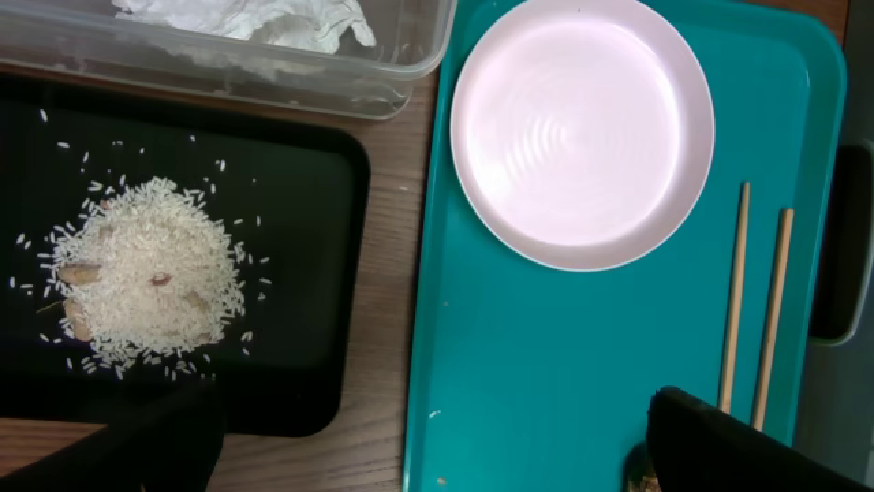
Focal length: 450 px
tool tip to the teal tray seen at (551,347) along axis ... 18.8 cm.
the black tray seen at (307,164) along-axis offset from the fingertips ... 21.2 cm.
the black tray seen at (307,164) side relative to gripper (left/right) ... Left.
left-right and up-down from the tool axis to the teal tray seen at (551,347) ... Right by 8.2 cm, down by 13.6 cm.
